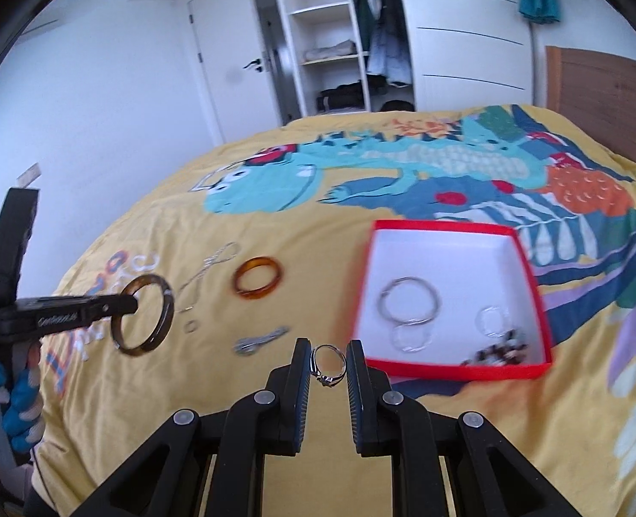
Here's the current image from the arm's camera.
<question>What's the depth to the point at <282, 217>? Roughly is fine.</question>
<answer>~49 cm</answer>
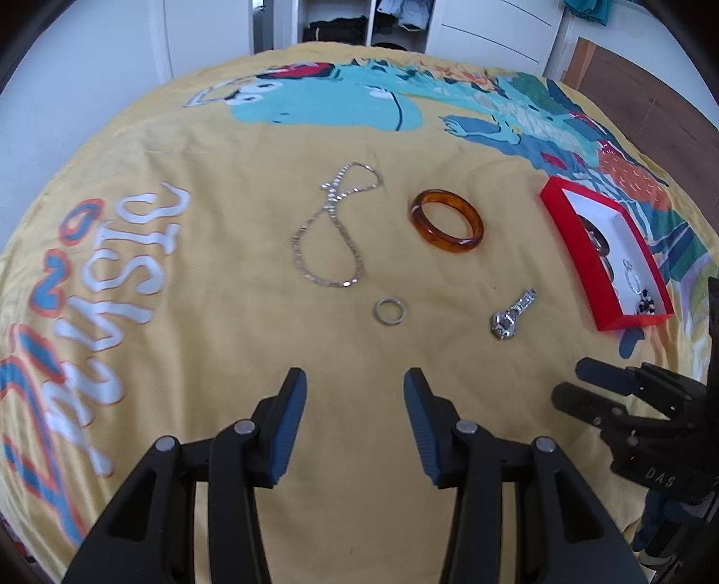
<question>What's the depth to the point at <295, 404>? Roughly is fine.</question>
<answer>~10 cm</answer>
